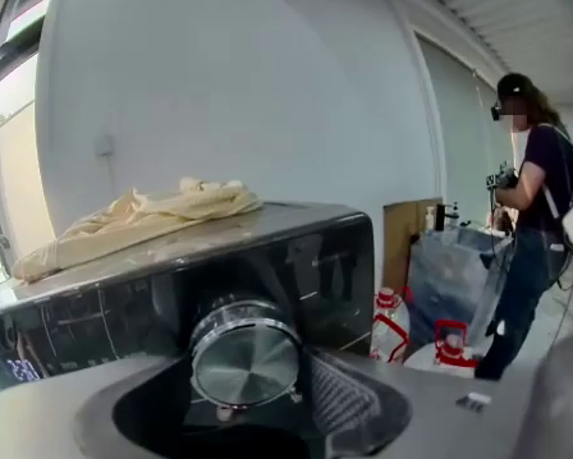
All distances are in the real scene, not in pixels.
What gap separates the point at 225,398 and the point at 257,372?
0.028 meters

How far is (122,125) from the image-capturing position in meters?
0.596

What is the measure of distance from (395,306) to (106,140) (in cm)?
139.4

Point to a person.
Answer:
(532,223)

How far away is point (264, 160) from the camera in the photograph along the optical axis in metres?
0.834

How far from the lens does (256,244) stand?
0.106 metres

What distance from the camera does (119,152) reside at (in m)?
0.611

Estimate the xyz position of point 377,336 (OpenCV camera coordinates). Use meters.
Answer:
(0.364, 0.394, 0.652)

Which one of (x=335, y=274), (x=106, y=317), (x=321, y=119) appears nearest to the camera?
(x=106, y=317)

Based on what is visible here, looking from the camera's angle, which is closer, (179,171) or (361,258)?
(361,258)

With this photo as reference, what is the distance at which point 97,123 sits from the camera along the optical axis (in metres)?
0.548

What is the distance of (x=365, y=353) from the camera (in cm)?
15.2

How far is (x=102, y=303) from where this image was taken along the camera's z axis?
0.072m

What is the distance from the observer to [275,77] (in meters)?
0.790

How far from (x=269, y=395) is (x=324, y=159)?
3.151 feet

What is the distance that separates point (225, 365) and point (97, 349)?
0.278ft

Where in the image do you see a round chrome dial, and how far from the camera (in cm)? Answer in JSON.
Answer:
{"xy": [244, 357], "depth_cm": 9.1}

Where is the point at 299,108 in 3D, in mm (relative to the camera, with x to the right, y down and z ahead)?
(78, -565, 850)

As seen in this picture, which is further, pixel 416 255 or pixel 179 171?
pixel 416 255
